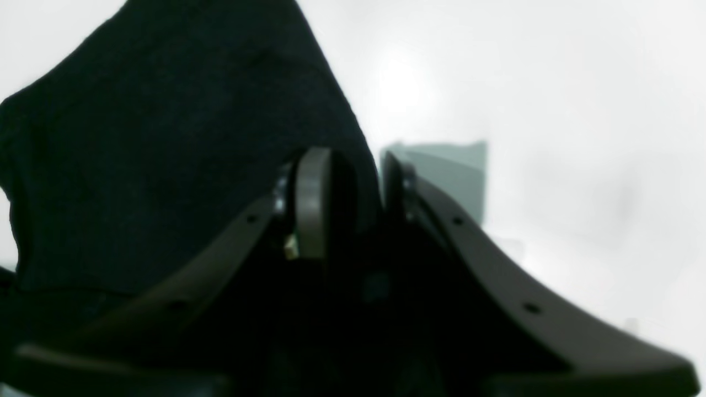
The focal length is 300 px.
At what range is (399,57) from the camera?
0.12m

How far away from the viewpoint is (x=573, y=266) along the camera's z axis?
0.12m

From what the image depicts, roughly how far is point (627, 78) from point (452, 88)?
5.8 cm

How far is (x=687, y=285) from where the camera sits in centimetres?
10.9

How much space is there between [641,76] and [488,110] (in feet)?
0.16

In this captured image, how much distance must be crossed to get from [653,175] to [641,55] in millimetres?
41

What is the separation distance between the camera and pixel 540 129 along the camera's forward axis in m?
0.11

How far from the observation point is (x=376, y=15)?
4.55 inches

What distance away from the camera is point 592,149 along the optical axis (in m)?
0.11

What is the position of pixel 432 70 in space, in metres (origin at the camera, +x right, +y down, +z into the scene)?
(0.030, -0.049, 0.115)

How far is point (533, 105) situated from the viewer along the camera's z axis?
110 mm

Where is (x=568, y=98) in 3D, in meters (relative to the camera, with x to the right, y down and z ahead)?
(0.076, -0.036, 0.107)

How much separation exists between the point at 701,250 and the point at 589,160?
0.05 meters

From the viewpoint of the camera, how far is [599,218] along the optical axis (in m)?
0.11

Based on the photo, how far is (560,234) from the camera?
115 millimetres

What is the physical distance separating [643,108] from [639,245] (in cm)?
4.9

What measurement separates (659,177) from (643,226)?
0.02 metres

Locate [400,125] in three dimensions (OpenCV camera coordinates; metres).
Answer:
(0.018, -0.029, 0.121)
